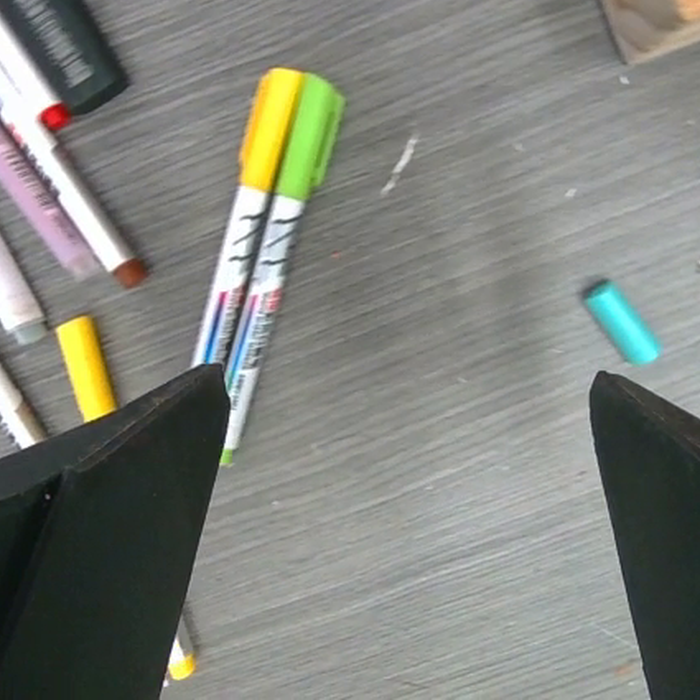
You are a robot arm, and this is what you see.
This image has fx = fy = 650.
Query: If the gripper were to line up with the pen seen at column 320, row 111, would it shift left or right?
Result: left
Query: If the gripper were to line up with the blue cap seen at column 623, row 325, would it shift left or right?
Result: right
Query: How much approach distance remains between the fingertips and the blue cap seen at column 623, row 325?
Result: 5.5 cm
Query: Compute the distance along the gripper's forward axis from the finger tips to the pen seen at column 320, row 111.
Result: 10.5 cm
